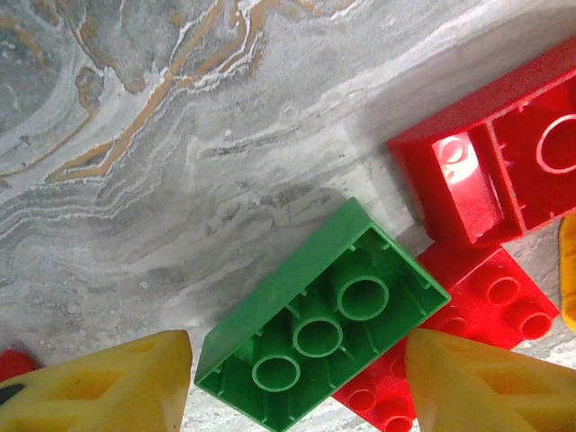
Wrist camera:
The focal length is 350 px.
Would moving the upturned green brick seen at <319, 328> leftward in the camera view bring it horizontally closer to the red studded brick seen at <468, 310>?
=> no
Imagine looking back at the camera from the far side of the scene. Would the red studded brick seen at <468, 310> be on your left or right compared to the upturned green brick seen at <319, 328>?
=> left
